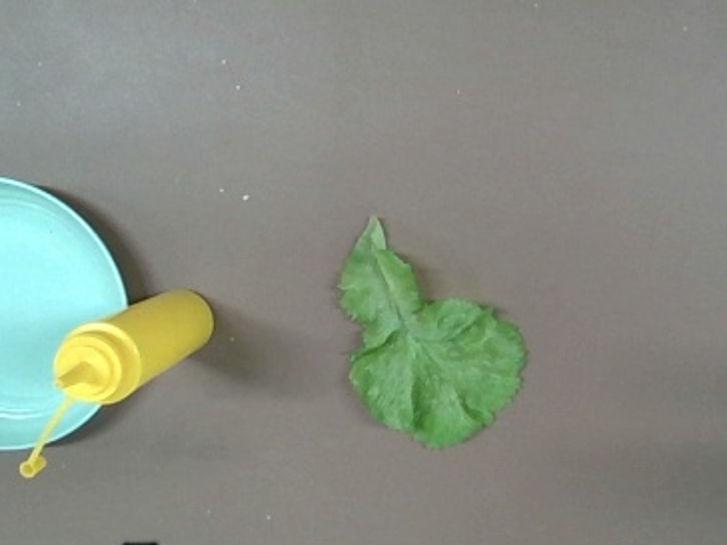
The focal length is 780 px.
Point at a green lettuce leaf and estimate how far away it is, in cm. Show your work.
Position in the image: (438, 366)
Opposite edges: (342, 292), (496, 412)
Size in the image = sqrt((496 - 342)**2 + (412 - 292)**2) = 195 px
Real size ~ 14.2 cm
Distance = focal length * real size / size in the image = 780 * 14.2 / 195 = 56.8 cm
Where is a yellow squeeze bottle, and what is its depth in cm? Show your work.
Position in the image: (110, 356)
Opposite edges: (71, 331), (122, 398)
Size in the image = sqrt((122 - 71)**2 + (398 - 331)**2) = 84 px
Real size ~ 4.6 cm
Distance = focal length * real size / size in the image = 780 * 4.6 / 84 = 42.7 cm
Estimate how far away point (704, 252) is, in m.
0.546
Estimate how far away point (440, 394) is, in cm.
55.8
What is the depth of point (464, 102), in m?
0.537
